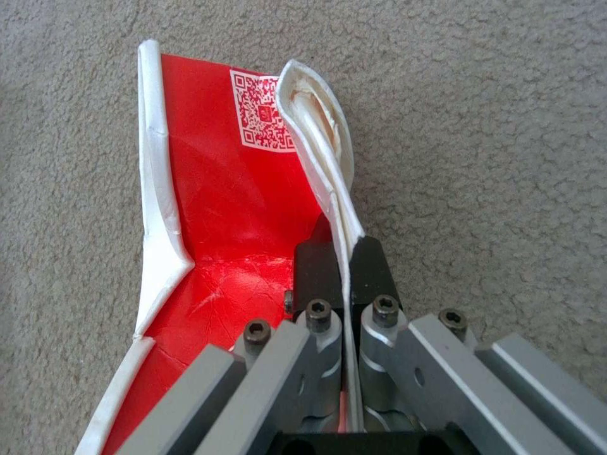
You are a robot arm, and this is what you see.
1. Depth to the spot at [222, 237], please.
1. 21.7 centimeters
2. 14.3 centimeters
2. 14.3 centimeters
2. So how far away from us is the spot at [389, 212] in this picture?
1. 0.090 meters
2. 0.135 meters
2. 0.135 meters
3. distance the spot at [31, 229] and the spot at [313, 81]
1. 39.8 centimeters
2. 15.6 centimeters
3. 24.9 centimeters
2. 15.6 centimeters
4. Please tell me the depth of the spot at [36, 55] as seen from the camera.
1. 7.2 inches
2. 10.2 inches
1. 7.2 inches
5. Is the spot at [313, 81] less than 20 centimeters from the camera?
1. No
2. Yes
2. Yes
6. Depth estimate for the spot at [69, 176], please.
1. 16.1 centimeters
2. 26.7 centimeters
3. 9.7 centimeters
1. 16.1 centimeters
